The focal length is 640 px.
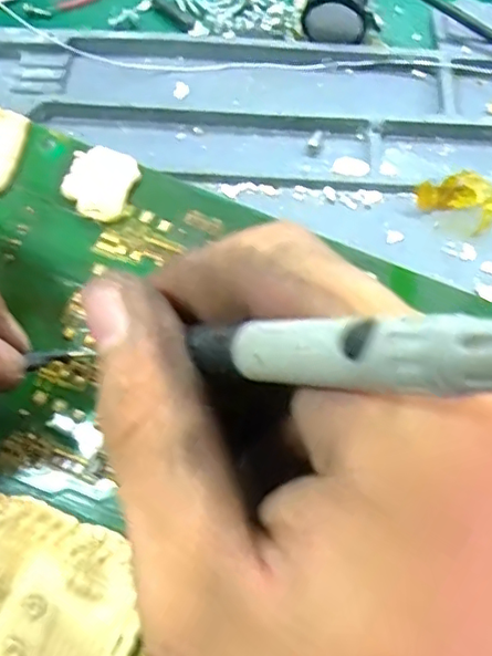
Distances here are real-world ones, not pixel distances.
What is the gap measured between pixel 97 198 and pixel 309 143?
0.538 feet

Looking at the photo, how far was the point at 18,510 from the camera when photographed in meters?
0.153

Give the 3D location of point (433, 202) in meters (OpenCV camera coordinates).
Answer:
(0.084, -0.055, 0.289)

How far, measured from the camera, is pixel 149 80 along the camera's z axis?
0.333 metres

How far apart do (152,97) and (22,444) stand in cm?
21.8

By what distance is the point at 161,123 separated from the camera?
320mm

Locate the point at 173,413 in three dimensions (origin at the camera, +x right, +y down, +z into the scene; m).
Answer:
(-0.011, 0.013, 0.100)

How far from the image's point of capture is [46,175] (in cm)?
17.4

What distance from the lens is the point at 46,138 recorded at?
177 millimetres

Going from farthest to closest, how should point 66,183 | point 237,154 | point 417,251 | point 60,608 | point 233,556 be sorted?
point 237,154 → point 417,251 → point 66,183 → point 60,608 → point 233,556

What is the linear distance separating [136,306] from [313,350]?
0.030 metres

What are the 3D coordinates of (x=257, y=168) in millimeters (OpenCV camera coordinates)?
(5, -73, 304)

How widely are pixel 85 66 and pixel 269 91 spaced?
9.3cm

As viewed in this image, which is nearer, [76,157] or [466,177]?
[76,157]

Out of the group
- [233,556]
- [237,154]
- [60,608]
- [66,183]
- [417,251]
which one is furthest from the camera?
[237,154]

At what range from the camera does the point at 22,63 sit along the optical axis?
0.340m

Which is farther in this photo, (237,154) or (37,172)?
(237,154)

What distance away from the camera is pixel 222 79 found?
332mm

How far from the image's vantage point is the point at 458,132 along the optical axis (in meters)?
0.318

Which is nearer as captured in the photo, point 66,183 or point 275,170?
point 66,183

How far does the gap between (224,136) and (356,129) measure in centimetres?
6.3

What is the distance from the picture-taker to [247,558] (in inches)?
3.76
